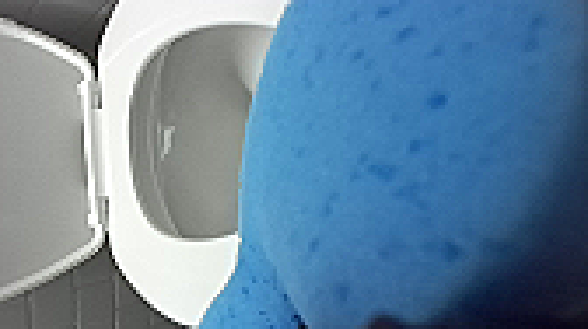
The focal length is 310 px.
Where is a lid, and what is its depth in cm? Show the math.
Location: (50, 236)
Endpoints: (52, 43), (52, 278)
Size in the image = 278 - 43 = 235 px
True size ~ 32.6 cm
Depth = focal length * true size / size in the image = 310 * 32.6 / 235 = 43.0 cm
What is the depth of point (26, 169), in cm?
41.2
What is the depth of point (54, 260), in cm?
42.1
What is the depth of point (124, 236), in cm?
41.9
